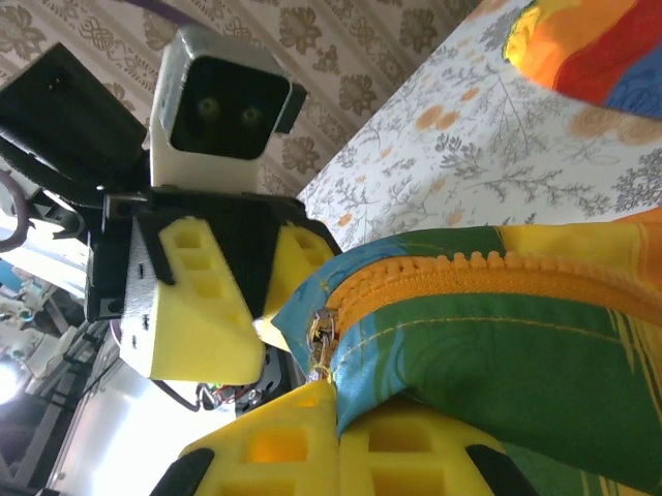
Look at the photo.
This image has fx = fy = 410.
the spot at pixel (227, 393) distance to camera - 17.2 inches
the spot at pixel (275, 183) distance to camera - 28.3 inches
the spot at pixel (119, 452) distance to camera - 22.4 inches
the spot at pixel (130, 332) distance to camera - 5.6 inches
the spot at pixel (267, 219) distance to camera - 7.4 inches
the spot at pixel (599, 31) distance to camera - 13.8 inches
